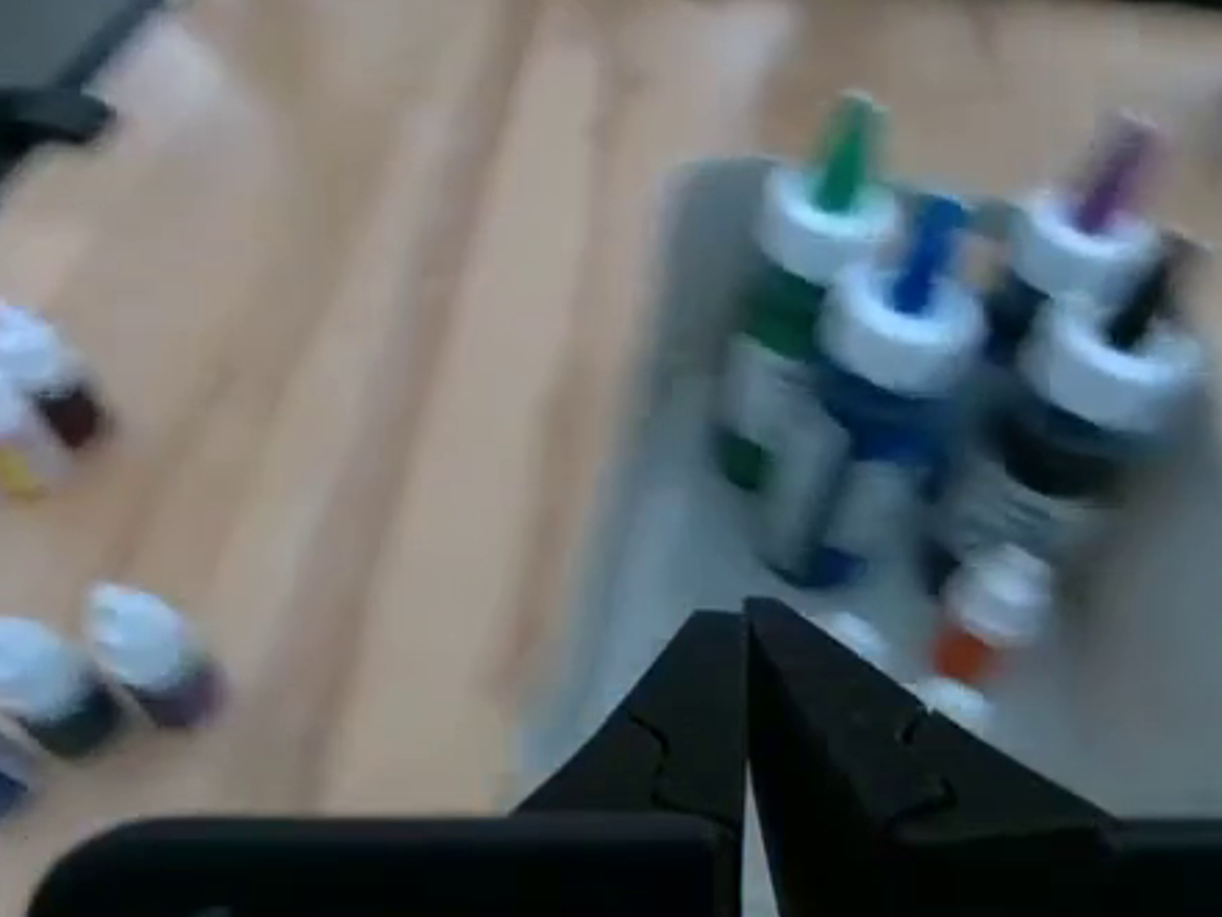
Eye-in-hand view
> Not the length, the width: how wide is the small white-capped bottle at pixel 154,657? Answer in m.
0.019 metres
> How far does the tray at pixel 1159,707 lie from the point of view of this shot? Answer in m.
0.218 metres
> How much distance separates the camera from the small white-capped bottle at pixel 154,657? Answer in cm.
19.8 centimetres
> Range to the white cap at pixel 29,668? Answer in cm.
18.9 centimetres
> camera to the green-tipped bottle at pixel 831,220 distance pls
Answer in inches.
8.1 inches
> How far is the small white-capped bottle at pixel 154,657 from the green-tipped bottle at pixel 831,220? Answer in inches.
7.1 inches
